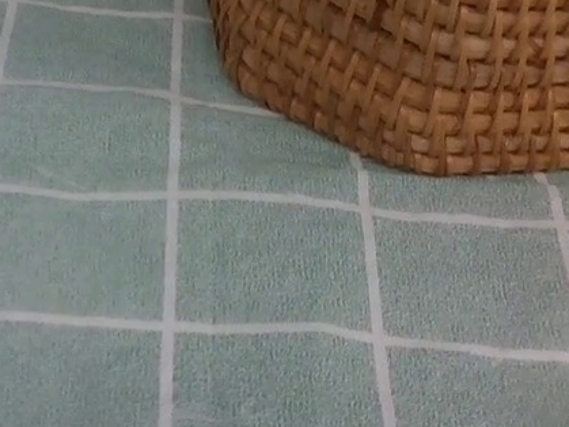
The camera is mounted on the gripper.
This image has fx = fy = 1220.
1. Along the viewing direction, how far away is the surface at (465, 177) in centimetres?
About 32.1cm
2. Along the viewing direction, how far away is the surface at (175, 407) in centimetres?
About 25.4cm
3. Along the viewing direction, how far away is the surface at (509, 143) in centimetres?
About 31.4cm
